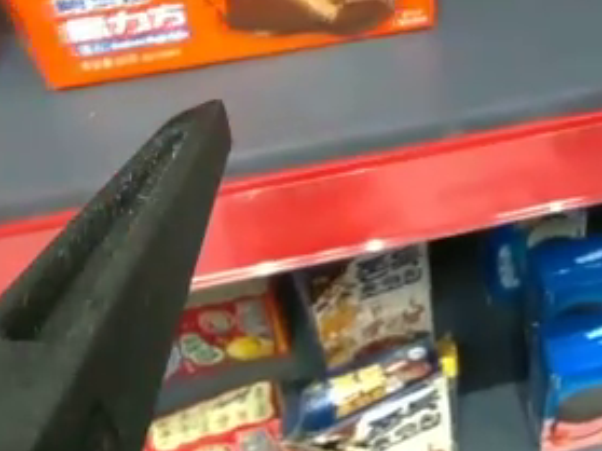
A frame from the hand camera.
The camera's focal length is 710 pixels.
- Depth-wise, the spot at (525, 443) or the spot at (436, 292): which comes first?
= spot at (525, 443)
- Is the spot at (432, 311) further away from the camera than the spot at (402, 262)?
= yes
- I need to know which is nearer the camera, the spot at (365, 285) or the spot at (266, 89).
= spot at (266, 89)
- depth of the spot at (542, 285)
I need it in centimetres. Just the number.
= 56.2
